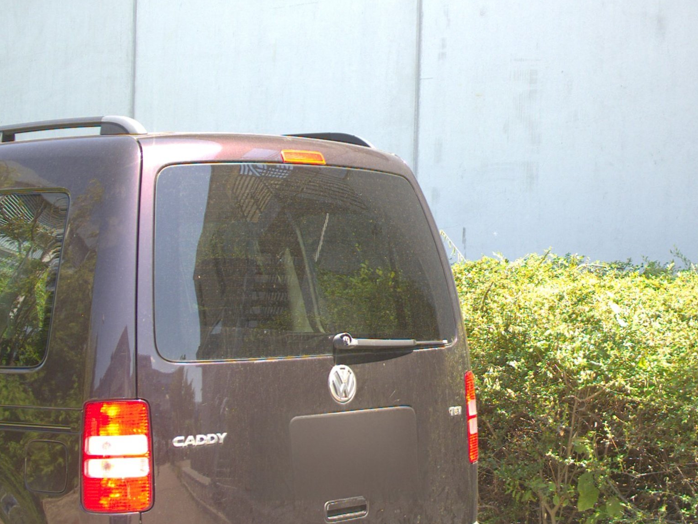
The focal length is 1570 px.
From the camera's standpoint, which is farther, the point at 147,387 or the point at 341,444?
the point at 341,444

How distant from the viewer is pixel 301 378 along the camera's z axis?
180 inches

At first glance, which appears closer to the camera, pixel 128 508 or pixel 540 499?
pixel 128 508

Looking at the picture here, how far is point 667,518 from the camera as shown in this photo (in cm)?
585

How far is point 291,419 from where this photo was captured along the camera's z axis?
455 cm

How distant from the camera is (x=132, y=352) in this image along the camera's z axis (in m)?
4.27

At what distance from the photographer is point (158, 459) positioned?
428 cm

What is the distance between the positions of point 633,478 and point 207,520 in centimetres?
280

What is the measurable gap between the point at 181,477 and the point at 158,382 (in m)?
0.27

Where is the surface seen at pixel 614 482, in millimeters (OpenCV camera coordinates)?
(950, 786, 5611)

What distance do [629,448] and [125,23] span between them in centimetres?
731

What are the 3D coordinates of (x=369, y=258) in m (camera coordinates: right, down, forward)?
(0.06, -0.01, 4.76)

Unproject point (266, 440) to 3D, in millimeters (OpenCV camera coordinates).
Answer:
(-233, 499, 4416)

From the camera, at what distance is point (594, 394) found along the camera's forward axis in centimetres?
579

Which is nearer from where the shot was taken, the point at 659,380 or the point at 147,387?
the point at 147,387

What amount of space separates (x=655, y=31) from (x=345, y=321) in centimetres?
450

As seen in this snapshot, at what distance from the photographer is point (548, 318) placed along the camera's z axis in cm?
616

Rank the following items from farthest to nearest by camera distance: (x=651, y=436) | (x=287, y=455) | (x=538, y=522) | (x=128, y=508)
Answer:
(x=538, y=522), (x=651, y=436), (x=287, y=455), (x=128, y=508)

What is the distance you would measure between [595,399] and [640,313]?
0.49 m

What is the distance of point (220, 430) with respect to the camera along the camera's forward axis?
4.33m

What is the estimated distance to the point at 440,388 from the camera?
4.87 m

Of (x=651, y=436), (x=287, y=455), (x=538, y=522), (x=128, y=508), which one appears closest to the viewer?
(x=128, y=508)

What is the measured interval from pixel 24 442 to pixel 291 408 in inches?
30.4
